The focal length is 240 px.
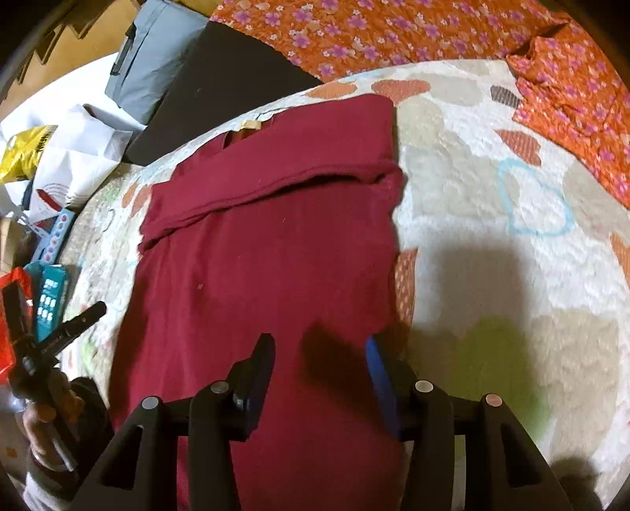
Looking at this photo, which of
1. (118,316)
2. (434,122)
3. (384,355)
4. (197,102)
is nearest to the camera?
(384,355)

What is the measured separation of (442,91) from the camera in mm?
224

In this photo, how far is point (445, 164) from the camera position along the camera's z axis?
0.19 metres

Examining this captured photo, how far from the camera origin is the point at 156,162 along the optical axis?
498 mm

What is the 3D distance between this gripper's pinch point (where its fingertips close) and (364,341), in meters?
0.03

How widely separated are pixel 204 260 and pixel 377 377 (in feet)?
0.66

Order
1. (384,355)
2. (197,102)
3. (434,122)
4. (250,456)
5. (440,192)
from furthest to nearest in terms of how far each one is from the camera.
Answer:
(197,102) > (434,122) > (440,192) > (250,456) > (384,355)

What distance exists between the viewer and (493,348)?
0.395 feet

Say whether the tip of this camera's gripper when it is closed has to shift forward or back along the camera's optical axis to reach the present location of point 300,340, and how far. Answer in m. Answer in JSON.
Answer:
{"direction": "forward", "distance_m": 0.027}

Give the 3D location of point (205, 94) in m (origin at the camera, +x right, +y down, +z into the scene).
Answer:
(-0.252, -0.416, 0.389)

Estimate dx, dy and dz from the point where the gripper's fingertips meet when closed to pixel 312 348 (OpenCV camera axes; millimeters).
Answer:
(-4, 8, 21)

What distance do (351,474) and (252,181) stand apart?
0.26 meters

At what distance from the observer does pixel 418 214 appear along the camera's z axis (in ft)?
0.58

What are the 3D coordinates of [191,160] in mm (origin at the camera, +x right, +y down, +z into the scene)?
(-213, -202, 341)

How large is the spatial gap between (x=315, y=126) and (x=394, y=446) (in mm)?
297

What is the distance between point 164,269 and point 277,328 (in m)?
0.19

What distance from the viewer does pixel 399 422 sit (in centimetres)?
6.5

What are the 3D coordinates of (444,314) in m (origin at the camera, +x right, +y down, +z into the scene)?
(0.083, 0.023, 0.141)

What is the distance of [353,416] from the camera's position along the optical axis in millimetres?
124

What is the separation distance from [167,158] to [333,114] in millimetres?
465

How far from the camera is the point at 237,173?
0.793 feet

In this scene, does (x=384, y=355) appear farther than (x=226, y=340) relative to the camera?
No

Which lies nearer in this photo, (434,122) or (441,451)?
(441,451)

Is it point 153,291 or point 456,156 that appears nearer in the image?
point 456,156

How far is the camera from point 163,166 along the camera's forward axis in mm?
448

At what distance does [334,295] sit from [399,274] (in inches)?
1.87

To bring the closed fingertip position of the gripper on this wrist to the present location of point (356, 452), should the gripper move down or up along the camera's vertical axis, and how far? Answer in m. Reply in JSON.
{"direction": "down", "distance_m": 0.065}
